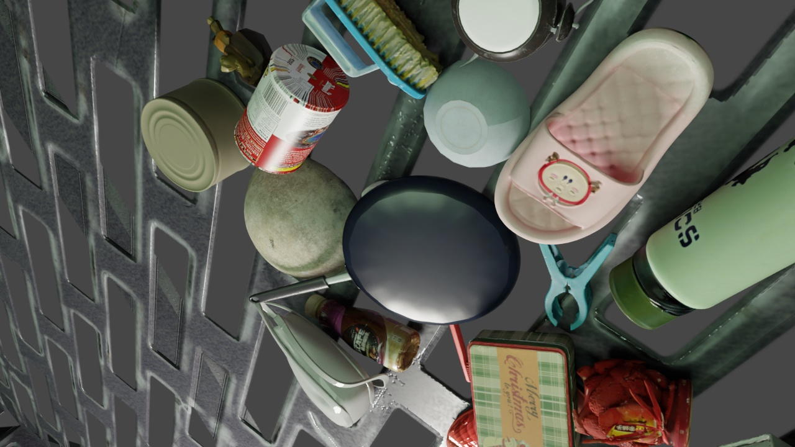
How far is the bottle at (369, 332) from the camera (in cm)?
76.7
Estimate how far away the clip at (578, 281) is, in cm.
57.4
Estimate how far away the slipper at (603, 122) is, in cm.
48.2
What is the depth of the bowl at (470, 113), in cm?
53.7
